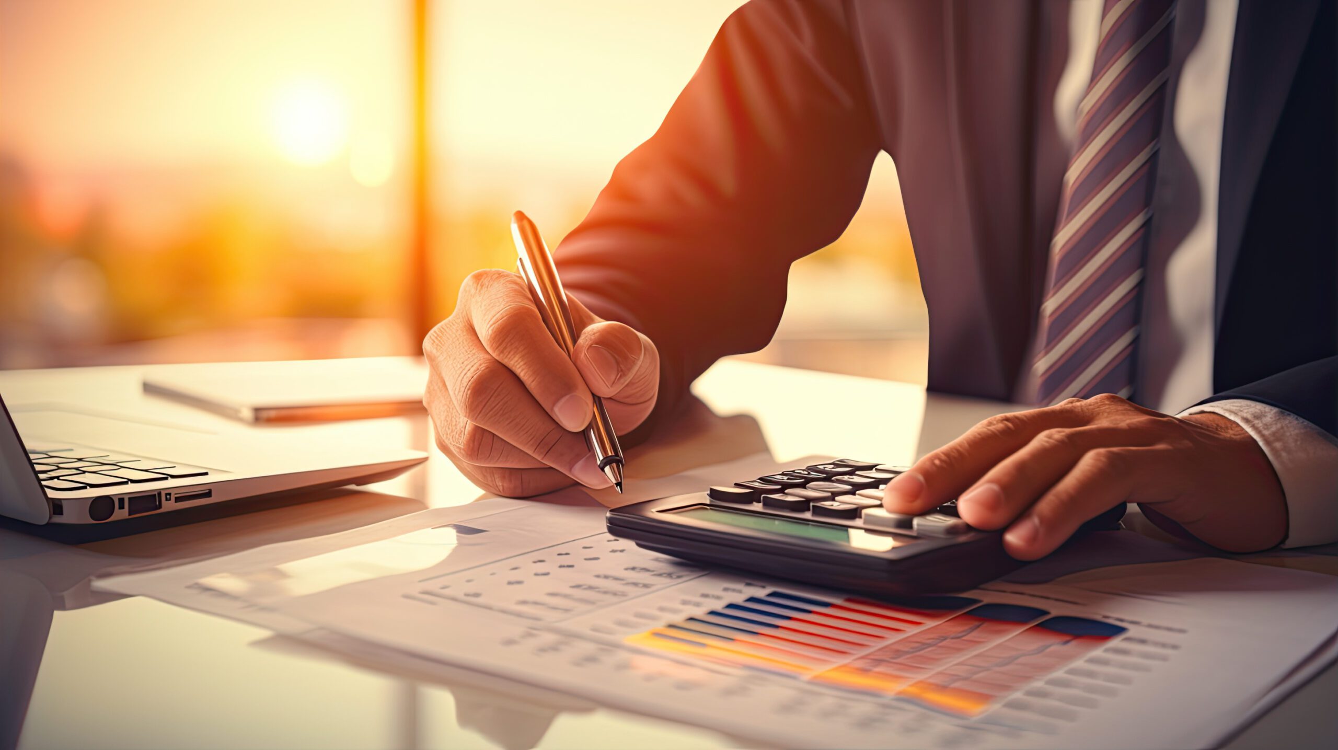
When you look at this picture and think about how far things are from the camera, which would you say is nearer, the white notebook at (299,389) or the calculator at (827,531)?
The calculator

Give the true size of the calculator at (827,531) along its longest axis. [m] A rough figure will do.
0.16 m

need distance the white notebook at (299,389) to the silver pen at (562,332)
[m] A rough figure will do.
0.30 m

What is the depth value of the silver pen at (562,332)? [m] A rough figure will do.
0.56 m

